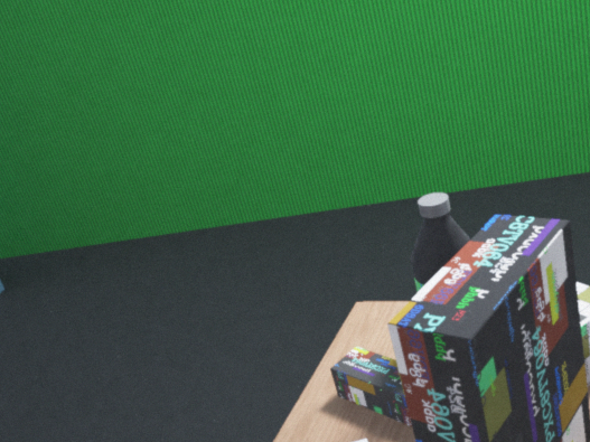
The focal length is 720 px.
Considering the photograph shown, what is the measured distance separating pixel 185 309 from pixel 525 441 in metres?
2.337

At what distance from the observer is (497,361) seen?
0.467 meters

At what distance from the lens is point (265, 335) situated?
2440mm

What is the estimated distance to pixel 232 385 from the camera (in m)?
2.222

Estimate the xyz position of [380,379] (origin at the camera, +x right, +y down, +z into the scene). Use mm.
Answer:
(87, 162, 724)

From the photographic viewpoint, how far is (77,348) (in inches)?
106.68

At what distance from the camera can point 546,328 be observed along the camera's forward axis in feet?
1.721

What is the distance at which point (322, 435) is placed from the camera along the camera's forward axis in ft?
2.395

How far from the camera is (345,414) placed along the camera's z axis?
751 millimetres

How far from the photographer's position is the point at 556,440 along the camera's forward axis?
22.02 inches

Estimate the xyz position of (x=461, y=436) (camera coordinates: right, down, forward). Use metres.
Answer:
(0.115, 0.149, 0.483)
